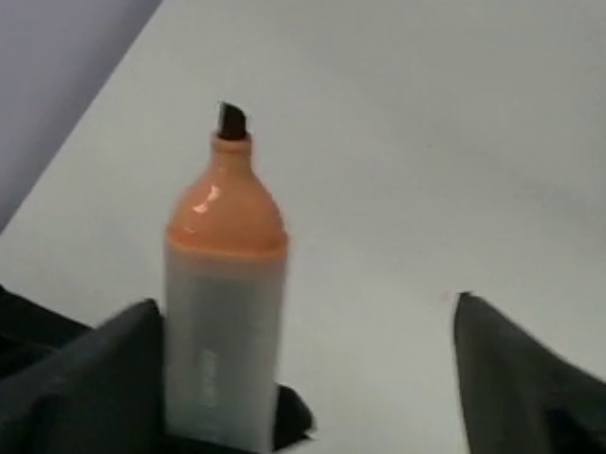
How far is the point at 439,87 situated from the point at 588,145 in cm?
9.9

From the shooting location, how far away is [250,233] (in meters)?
0.14

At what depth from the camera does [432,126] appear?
43.5 centimetres

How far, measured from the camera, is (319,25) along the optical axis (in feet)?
1.66

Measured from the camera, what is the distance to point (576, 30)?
40.5 centimetres

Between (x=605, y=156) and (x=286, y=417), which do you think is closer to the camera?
(x=286, y=417)

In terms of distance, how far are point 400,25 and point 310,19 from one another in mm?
73

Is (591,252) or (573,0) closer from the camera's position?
(591,252)

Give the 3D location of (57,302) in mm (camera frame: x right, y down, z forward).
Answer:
(-183, 57, 562)

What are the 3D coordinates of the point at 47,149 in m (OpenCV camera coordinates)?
(-0.225, -0.069, 0.664)

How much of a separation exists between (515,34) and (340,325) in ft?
0.64

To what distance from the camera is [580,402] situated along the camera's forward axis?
89 mm

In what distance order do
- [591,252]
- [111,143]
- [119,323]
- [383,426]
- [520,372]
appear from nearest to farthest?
1. [520,372]
2. [119,323]
3. [591,252]
4. [383,426]
5. [111,143]

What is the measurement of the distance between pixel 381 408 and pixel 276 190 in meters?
0.16

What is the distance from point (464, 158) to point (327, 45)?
0.14 meters

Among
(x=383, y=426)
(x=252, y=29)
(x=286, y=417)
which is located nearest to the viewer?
(x=286, y=417)

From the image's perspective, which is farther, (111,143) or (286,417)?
(111,143)

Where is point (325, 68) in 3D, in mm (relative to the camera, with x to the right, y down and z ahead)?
(15, -105, 492)

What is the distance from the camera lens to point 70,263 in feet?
1.86

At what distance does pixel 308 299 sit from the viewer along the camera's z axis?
1.457ft

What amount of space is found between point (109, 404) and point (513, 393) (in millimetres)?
57

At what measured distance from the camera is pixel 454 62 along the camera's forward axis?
1.445ft

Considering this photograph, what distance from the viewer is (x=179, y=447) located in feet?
0.49
